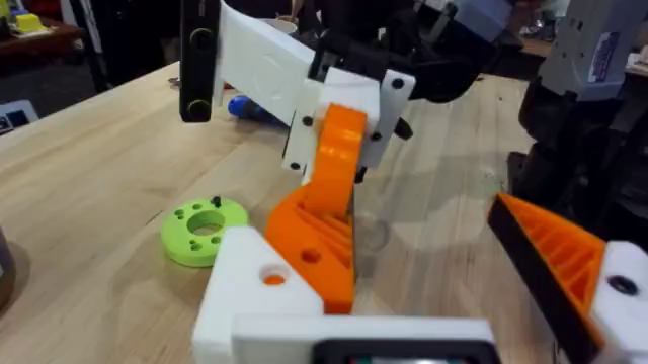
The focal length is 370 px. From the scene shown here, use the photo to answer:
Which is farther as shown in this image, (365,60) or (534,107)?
(534,107)

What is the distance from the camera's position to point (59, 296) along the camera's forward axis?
32.4 cm

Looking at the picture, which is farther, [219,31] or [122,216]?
[122,216]

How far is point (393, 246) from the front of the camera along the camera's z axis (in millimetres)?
399

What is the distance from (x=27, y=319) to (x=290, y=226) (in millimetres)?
289

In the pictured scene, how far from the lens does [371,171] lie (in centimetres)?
51.4

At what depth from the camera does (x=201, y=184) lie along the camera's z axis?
0.468 m

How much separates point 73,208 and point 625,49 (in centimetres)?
59.7

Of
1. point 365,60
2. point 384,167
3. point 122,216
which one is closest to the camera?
point 365,60

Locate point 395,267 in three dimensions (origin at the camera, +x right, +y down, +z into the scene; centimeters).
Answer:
(7.5, 8.3, 37.4)

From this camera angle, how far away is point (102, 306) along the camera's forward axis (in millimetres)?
318

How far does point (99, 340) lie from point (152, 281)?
6.3cm

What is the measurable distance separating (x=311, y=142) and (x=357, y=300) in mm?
165

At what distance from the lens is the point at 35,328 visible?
11.80 inches

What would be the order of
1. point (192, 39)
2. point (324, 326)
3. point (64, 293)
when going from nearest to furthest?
point (324, 326), point (192, 39), point (64, 293)

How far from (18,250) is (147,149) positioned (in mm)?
207

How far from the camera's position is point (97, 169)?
482mm

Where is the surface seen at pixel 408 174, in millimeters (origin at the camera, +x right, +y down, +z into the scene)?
(122, -16, 513)

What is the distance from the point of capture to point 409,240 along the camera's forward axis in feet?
1.338

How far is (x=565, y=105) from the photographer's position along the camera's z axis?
38.4 cm

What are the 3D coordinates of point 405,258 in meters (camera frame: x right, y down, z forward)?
(0.088, 0.076, 0.385)

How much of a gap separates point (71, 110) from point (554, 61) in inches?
27.51

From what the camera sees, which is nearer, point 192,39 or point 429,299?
point 192,39
